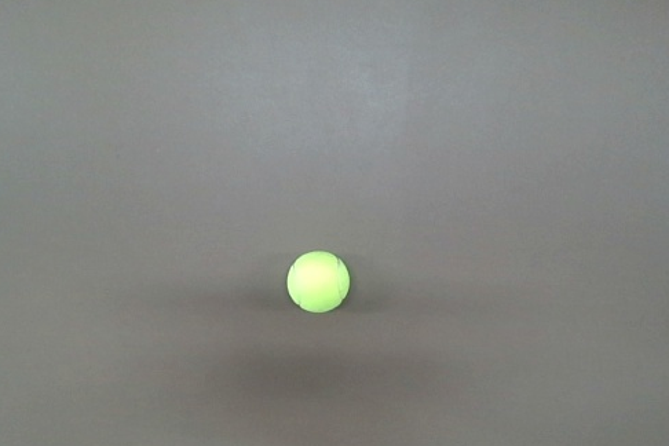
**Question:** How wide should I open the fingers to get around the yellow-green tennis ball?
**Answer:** roughly 6.3 centimetres

